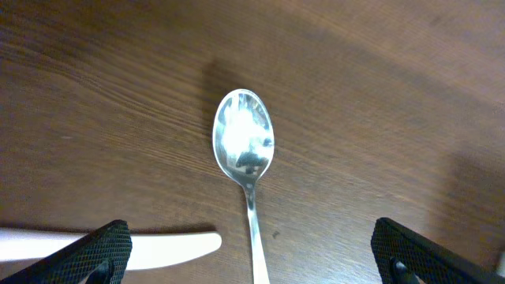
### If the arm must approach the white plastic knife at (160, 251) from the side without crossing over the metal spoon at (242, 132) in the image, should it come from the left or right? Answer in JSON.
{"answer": "left"}

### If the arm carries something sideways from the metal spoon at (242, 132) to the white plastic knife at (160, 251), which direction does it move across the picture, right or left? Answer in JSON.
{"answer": "left"}

